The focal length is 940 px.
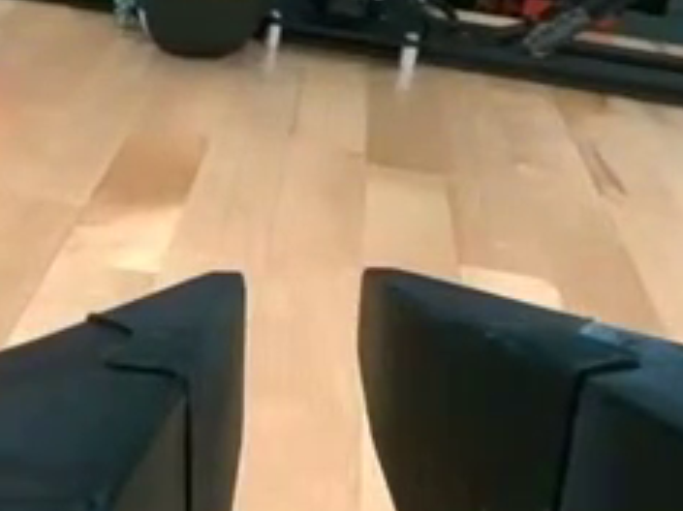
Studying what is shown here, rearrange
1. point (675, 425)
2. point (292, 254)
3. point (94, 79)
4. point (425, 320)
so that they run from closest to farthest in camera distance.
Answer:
1. point (675, 425)
2. point (425, 320)
3. point (292, 254)
4. point (94, 79)

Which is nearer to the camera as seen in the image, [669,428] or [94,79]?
[669,428]

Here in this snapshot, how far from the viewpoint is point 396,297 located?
0.322 feet

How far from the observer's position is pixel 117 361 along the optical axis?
2.68 inches

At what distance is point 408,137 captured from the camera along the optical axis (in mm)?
635

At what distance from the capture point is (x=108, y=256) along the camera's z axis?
0.44 metres

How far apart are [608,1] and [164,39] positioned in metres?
0.38

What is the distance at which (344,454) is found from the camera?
14.17 inches

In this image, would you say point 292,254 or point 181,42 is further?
point 181,42

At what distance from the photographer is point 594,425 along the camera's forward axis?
0.213 feet

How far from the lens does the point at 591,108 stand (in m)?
0.75

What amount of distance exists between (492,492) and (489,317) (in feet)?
0.05

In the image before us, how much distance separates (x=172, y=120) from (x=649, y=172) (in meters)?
0.32

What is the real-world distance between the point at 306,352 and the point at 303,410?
3.7 cm

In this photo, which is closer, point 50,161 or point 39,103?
point 50,161

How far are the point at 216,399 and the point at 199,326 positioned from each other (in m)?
0.01

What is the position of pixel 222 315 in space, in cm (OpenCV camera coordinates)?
(-1.2, 0.6, 9.0)

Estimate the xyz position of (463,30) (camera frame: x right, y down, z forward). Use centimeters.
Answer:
(10.0, -19.0, 79.6)

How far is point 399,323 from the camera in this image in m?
0.09

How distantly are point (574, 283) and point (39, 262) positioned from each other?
0.884ft

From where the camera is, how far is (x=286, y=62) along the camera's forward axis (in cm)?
72.4

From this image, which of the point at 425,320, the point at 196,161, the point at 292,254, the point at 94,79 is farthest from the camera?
the point at 94,79

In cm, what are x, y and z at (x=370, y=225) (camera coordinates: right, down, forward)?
(1.4, -1.7, 51.8)
